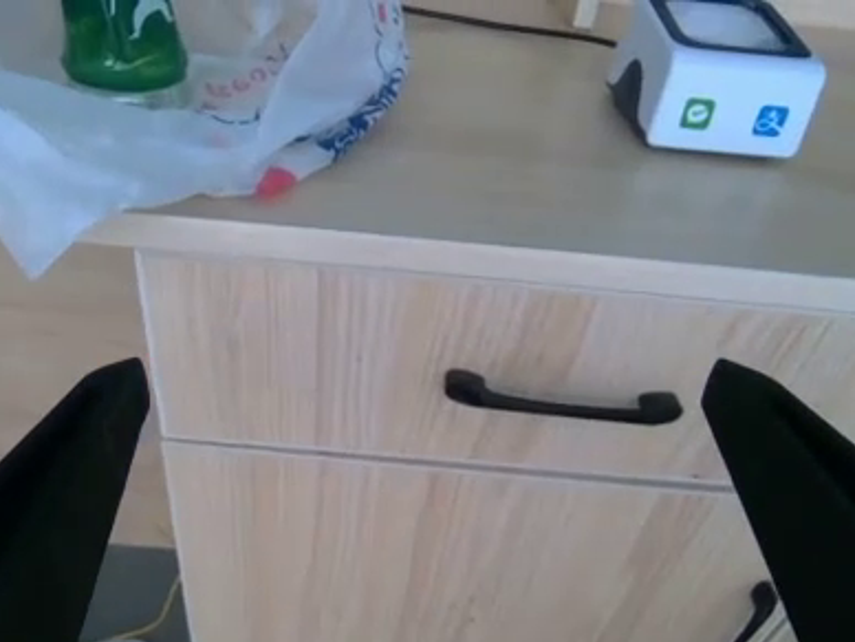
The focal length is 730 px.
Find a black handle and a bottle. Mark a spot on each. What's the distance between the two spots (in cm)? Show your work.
Black handle: at (463, 384), depth ≈ 37.9 cm
Bottle: at (126, 56), depth ≈ 37.7 cm
Offset in the image plane ≈ 24.7 cm
Depth offset = 37.9 - 37.7 = 0.2 cm
Straight-line distance = sqrt(offset in the image plane^2 + depth offset^2) = sqrt(24.7^2 + 0.2^2) = 24.7 cm
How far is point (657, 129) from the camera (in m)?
0.426
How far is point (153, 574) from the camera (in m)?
1.207
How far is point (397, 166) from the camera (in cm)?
38.5
